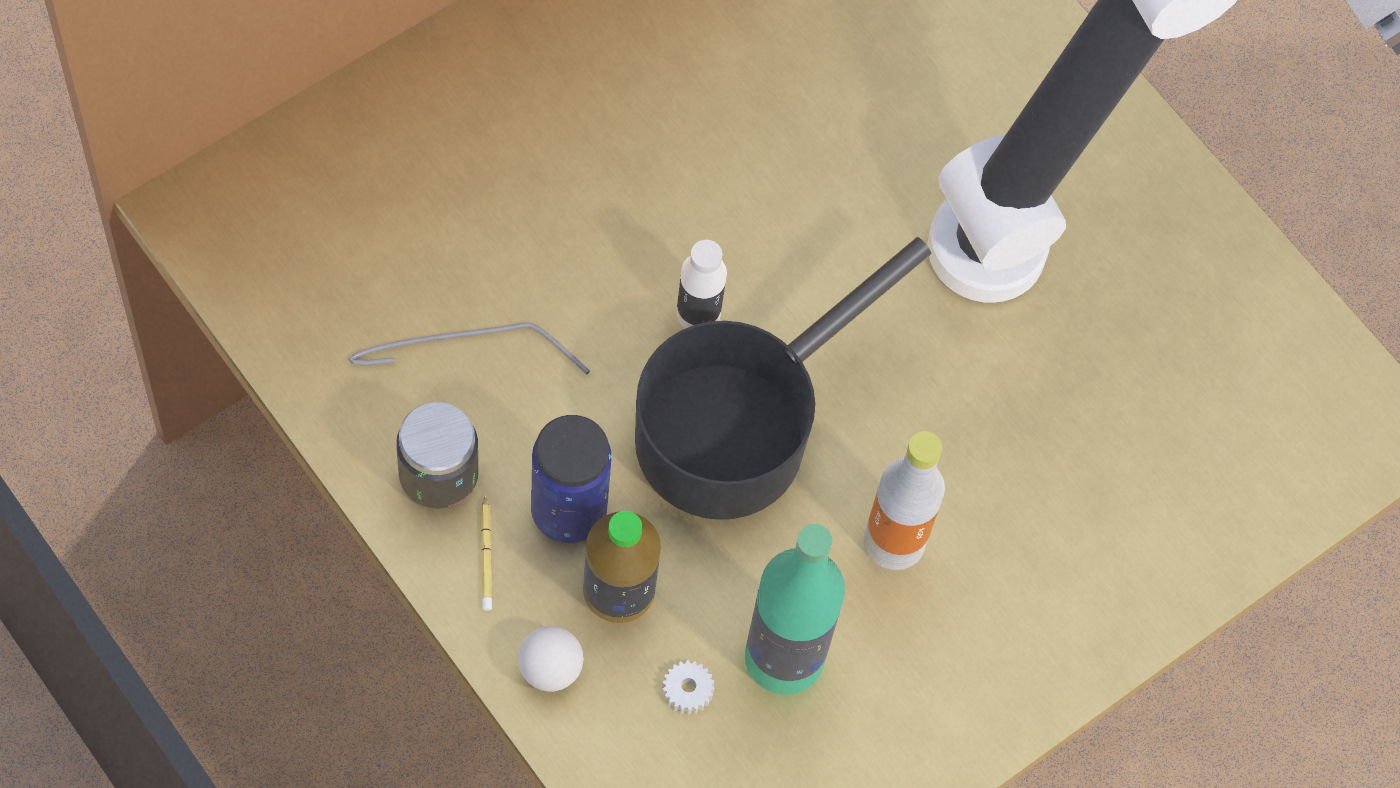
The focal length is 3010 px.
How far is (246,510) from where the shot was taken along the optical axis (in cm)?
352.5

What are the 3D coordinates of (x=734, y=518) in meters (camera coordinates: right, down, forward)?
(0.033, 0.120, 2.905)

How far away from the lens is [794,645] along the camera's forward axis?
8.892 ft

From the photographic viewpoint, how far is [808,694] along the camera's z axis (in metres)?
2.838

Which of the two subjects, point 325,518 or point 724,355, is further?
point 325,518

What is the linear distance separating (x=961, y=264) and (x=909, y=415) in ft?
0.533

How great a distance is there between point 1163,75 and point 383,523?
4.645 ft

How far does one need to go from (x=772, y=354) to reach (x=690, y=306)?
0.316 feet

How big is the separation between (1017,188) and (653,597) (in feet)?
1.710

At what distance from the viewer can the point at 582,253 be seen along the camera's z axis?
301.4 centimetres

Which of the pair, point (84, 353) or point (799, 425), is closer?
point (799, 425)

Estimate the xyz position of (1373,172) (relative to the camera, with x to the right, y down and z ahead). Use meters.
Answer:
(0.850, -0.280, 3.804)

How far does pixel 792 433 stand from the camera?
2.943 meters

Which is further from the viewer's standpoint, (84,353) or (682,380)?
(84,353)

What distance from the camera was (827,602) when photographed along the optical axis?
104.58 inches

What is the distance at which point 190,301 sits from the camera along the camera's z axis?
296.6 centimetres

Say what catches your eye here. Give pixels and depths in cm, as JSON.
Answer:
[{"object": "pot", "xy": [739, 405], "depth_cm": 295.1}, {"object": "bottle", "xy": [795, 614], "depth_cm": 265.7}]

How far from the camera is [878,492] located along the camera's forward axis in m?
2.794
